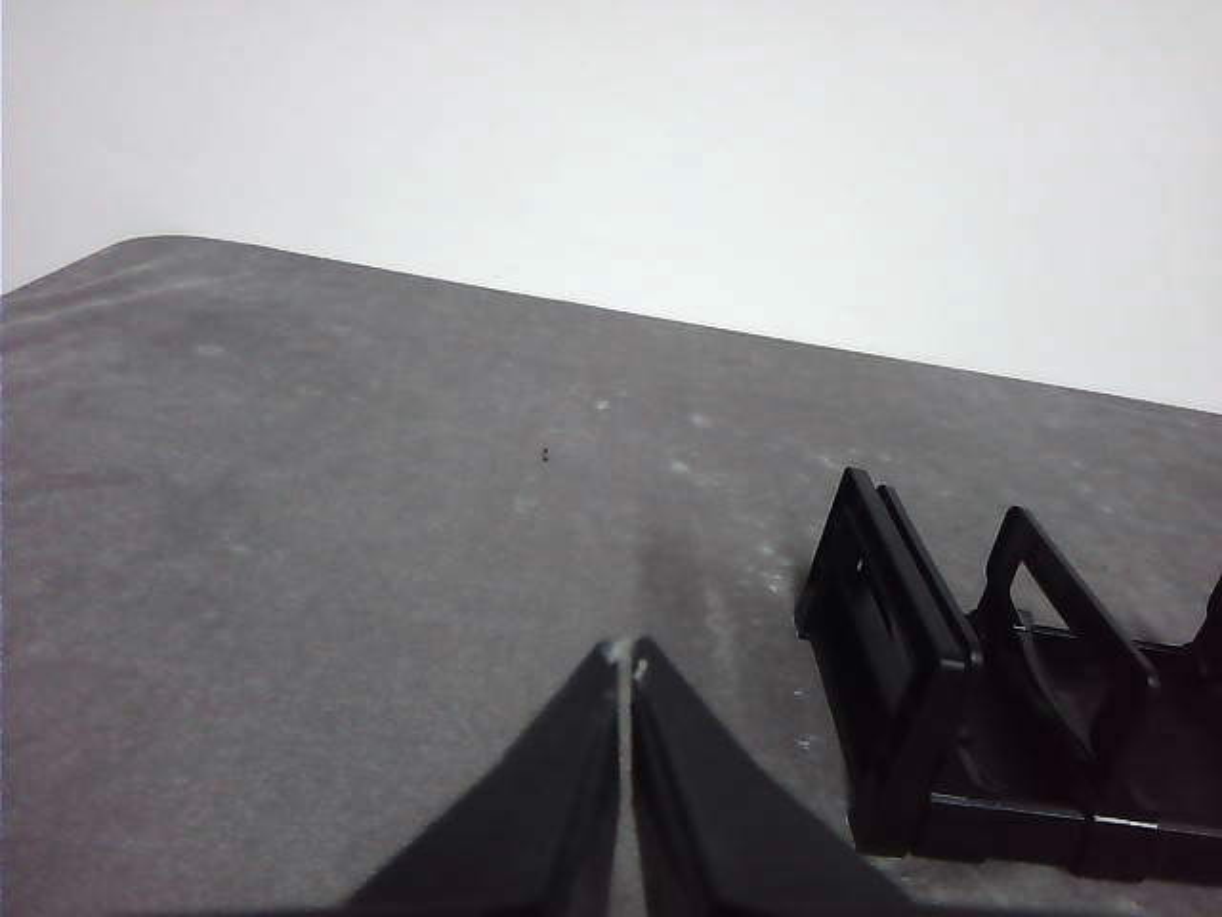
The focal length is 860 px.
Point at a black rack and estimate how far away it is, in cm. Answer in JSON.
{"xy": [1003, 736], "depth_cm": 33.0}
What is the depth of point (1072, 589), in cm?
29.5
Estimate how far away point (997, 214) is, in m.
0.675
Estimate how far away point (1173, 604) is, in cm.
44.9
